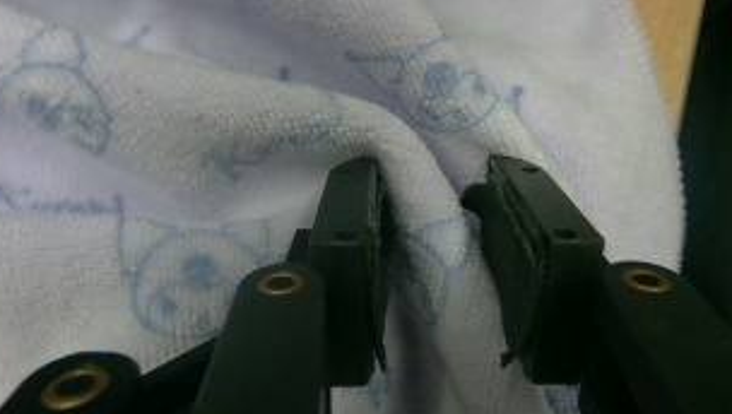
Query: distance camera the towel located at 186,102
Give it in mm. No need to be exact. Spell it out.
Result: One hundred five millimetres.
Query: distance camera the spot at 239,179
Give it in mm. No need to be exact. Spell it out.
Result: One hundred thirteen millimetres.
Query: distance camera the spot at 427,123
Give it in mm. No need to be exact. Spell it out.
Result: One hundred ten millimetres.
Query: distance camera the spot at 27,323
Give it in mm. No need to be exact. Spell it out.
Result: One hundred six millimetres.
Query: distance camera the spot at 480,253
Give it in mm. No need to be exact. Spell it out.
Result: One hundred one millimetres.
Query: distance camera the spot at 191,114
Give it in mm. No need to be exact. Spell it out.
Result: One hundred five millimetres.
